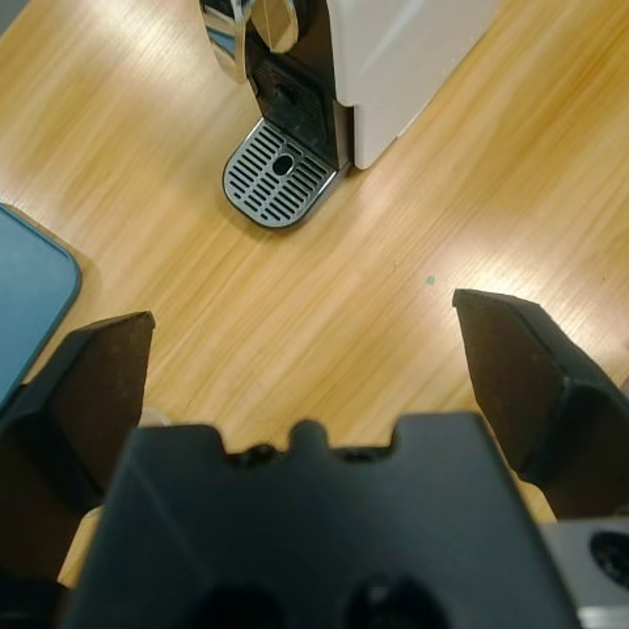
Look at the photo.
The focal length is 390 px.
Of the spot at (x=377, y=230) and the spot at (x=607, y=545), the spot at (x=607, y=545) is higher.
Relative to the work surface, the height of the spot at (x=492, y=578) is 0.294m.
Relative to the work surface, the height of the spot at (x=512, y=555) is 0.292m.
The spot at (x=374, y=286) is 0.000m above the work surface.
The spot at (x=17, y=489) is 0.272m above the work surface.
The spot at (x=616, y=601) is 0.290m above the work surface.
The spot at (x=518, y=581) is 0.294m above the work surface.
